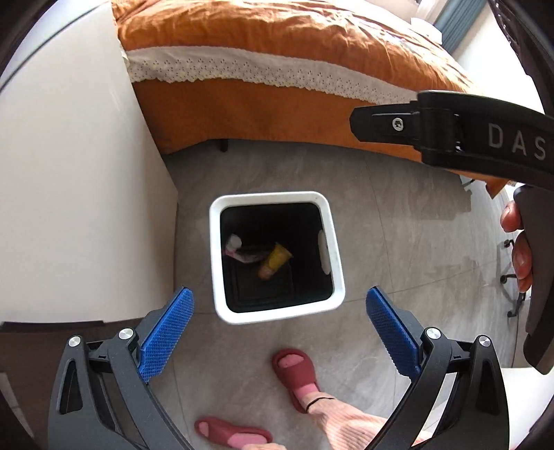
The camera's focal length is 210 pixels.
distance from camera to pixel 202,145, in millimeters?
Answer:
712mm.
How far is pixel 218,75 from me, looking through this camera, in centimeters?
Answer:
34.8cm.
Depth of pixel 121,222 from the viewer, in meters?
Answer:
0.244m.
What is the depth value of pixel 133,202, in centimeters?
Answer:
28.5cm.
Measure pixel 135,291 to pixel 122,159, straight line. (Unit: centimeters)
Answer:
20.3cm.
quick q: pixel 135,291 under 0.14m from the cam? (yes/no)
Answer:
No.
